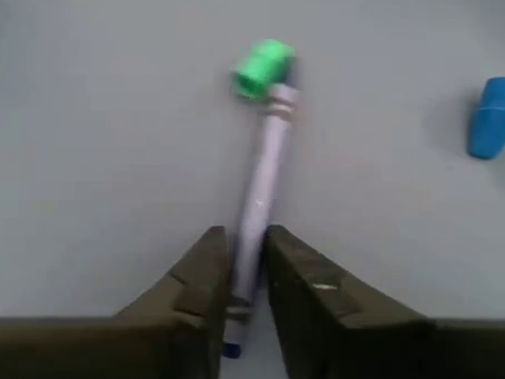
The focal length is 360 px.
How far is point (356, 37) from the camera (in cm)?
11.5
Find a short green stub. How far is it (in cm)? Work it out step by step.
Position in the image: (260, 66)
Endpoints: (240, 95), (282, 43)
Span in pixels = √((282 - 240)² + (95 - 43)²) = 67 px
Real span ≈ 2.0 cm
Depth = focal length × real span / span in pixels = 360 × 2.0 / 67 = 10.7 cm
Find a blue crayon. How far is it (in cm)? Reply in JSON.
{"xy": [260, 175], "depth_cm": 10.2}
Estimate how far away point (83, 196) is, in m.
0.104
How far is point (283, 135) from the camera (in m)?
0.105
